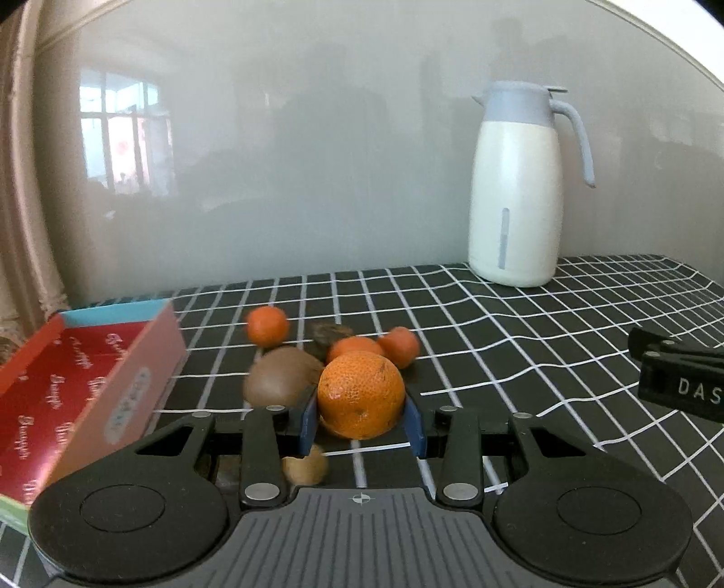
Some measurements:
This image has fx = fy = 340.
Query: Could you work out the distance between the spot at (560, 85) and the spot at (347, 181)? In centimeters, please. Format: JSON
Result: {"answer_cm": 40.7}
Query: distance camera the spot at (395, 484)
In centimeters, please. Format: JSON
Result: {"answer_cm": 17.8}
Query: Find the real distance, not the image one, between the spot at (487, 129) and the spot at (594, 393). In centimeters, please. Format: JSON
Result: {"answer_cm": 32.2}
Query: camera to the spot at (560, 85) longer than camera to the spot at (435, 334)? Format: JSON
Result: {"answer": true}
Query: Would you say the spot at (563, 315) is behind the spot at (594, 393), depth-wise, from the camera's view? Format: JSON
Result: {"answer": true}
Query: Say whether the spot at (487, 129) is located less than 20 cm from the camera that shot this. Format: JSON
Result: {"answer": false}
